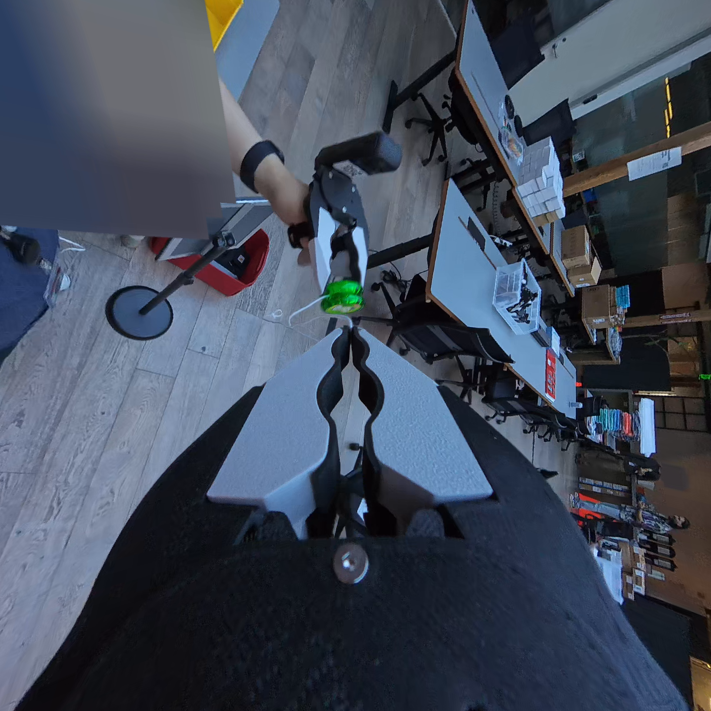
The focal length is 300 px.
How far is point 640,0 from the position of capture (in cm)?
320.6

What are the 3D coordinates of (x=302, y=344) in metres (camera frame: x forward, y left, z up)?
(1.940, 0.343, 0.071)

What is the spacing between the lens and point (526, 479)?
6.8 cm

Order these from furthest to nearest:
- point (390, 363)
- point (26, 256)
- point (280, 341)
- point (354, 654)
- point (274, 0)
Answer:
point (280, 341)
point (274, 0)
point (26, 256)
point (390, 363)
point (354, 654)

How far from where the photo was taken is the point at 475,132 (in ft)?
8.01

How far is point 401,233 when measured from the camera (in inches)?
108.93

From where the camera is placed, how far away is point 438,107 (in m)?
3.36

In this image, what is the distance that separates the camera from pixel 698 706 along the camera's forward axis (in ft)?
16.24

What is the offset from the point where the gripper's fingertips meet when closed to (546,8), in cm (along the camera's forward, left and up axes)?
(325.1, -218.4, 394.5)

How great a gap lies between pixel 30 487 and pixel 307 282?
1582mm

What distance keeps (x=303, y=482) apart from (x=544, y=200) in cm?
377.9

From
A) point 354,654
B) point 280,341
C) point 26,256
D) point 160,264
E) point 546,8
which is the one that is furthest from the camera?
point 546,8

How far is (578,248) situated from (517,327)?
8.621 feet

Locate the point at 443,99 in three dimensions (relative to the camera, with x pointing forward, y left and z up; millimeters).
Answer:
(3440, -1010, 2948)

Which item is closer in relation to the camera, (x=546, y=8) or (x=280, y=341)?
(x=280, y=341)

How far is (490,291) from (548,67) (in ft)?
13.54

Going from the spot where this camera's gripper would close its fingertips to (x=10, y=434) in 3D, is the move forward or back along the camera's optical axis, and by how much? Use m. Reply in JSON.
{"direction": "forward", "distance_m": 0.901}

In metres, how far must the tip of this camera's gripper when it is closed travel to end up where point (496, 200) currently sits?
5.14

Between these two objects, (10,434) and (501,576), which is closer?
(501,576)

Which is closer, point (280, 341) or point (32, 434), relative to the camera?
point (32, 434)

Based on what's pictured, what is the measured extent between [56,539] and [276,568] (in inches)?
65.84

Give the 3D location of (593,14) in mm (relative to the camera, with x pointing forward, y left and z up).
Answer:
(3356, -2681, 3831)

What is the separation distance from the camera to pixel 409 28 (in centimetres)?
302.5

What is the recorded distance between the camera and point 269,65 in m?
1.87

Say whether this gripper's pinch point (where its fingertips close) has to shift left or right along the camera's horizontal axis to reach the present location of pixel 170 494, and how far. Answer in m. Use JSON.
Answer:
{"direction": "left", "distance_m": 0.039}

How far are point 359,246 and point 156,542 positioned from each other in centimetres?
38.7

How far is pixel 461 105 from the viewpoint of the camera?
7.435ft
